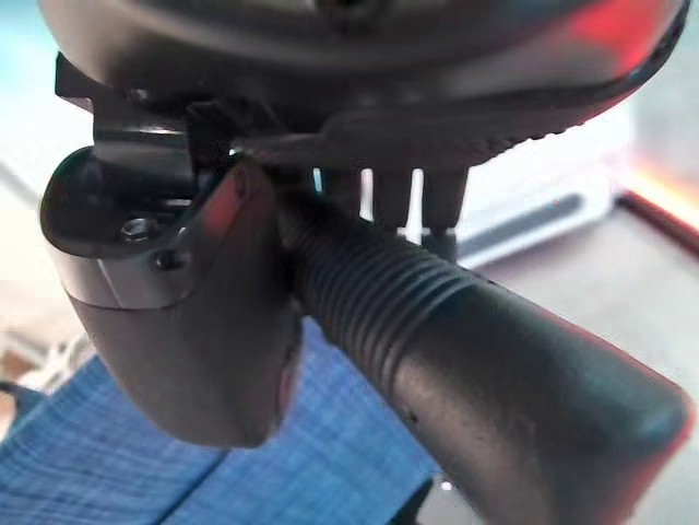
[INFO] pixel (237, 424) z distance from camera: 8.6 centimetres.
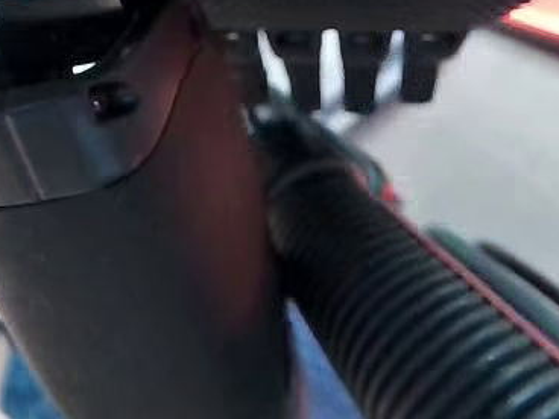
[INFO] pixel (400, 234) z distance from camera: 8.1 centimetres.
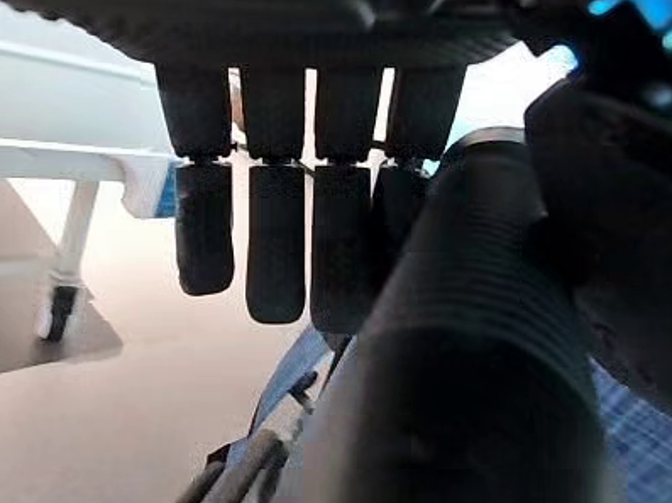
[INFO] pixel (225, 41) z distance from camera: 7.6 centimetres.
